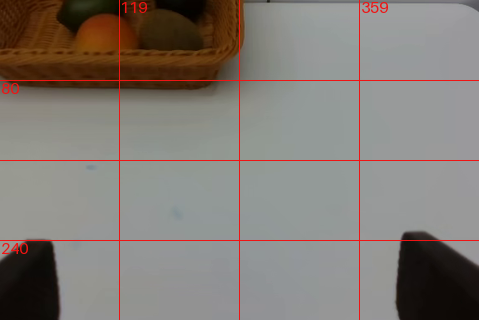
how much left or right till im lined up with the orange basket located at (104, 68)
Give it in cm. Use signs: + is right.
-10.1
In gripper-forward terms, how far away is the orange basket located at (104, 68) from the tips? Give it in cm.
35.3
